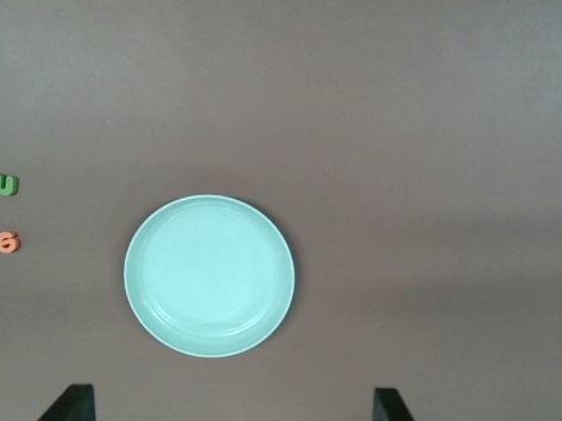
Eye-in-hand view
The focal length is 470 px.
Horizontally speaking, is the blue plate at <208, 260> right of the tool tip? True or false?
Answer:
false
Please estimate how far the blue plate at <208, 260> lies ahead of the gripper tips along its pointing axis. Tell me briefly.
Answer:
The approach-axis offset between the TCP and the blue plate at <208, 260> is 40.3 cm.
